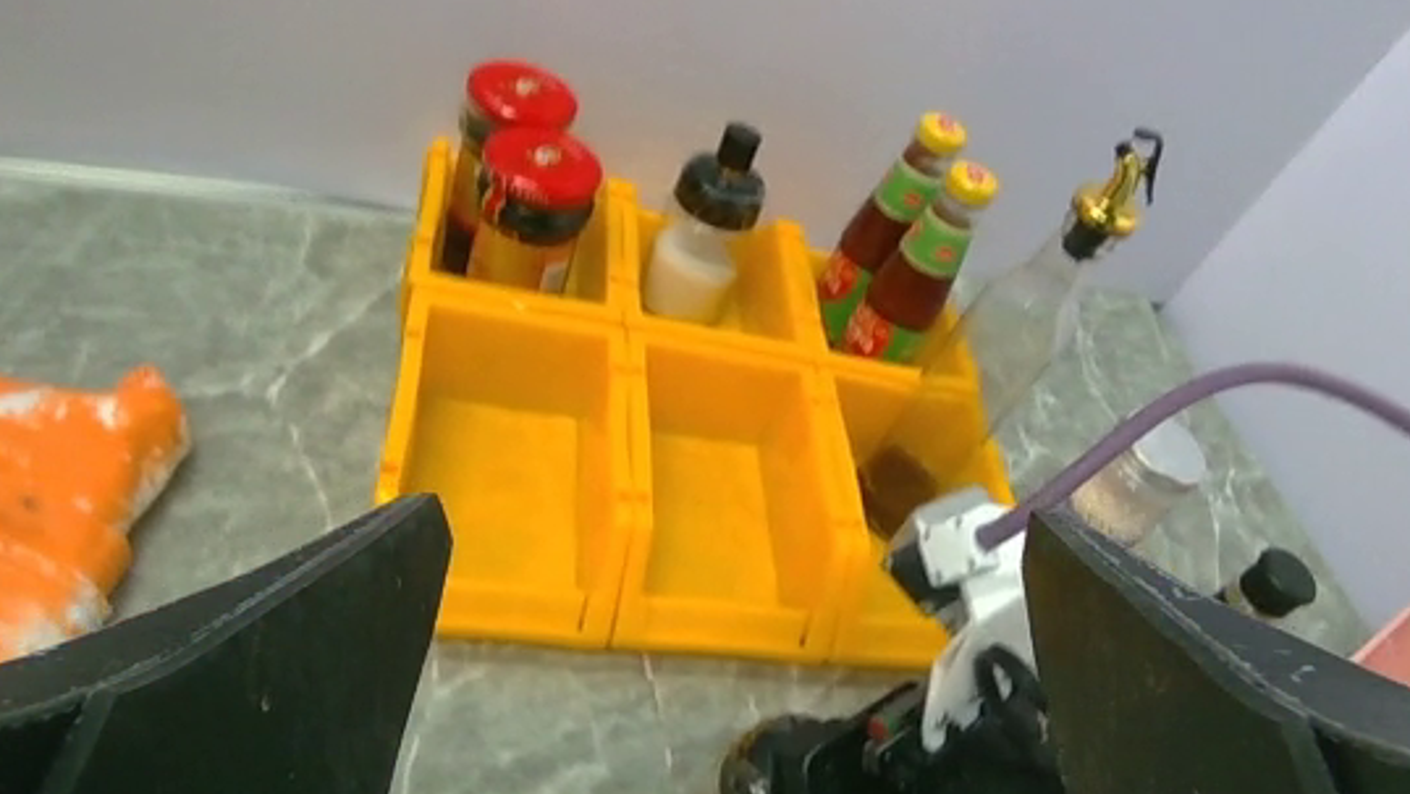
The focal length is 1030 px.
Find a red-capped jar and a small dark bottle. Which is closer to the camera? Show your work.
Red-capped jar: at (535, 176), depth: about 55.6 cm
Small dark bottle: at (1277, 583), depth: about 63.2 cm
Compare the depths: 55.6 < 63.2
Closer to the camera: red-capped jar
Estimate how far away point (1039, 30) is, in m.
0.74
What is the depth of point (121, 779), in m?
0.08
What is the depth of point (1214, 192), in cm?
92.8
